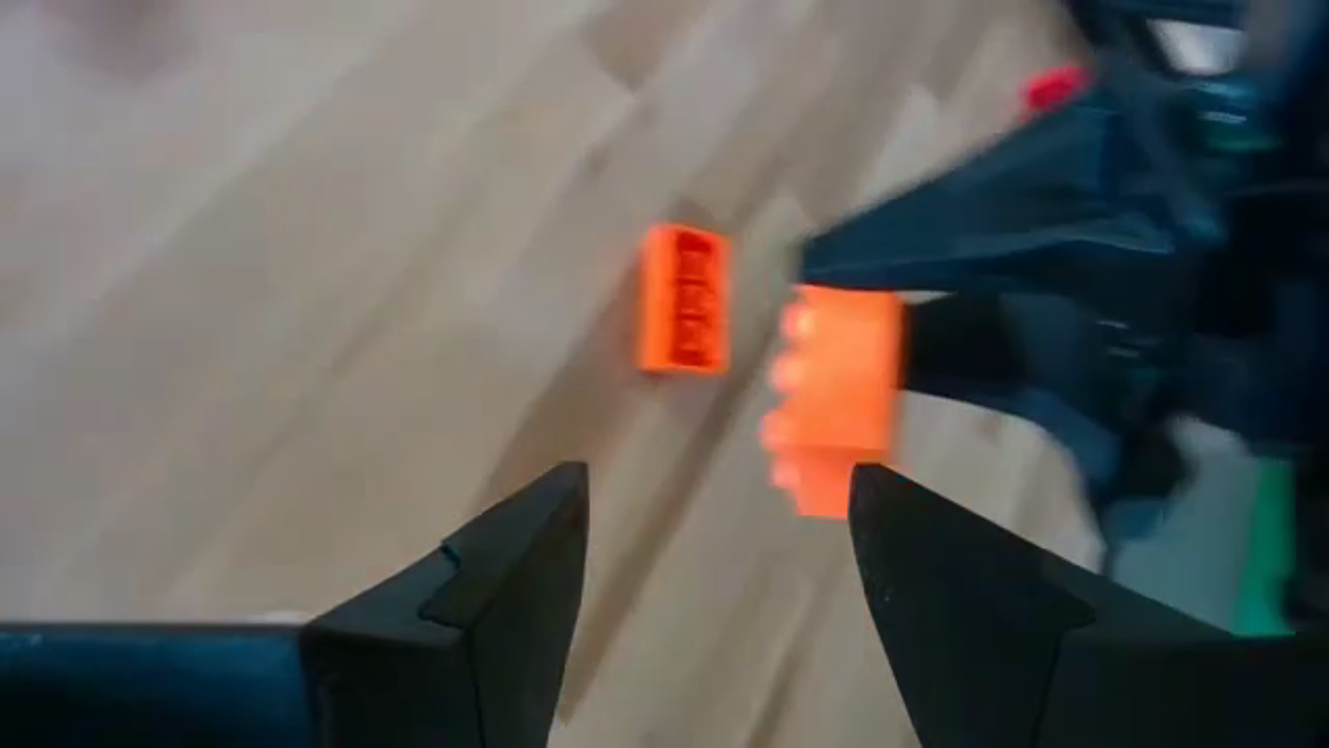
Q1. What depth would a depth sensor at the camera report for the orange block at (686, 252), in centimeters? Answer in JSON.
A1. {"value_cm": 30.5}

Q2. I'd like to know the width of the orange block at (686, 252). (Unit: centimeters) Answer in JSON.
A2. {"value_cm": 3.9}

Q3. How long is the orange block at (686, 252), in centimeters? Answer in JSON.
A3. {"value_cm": 6.6}

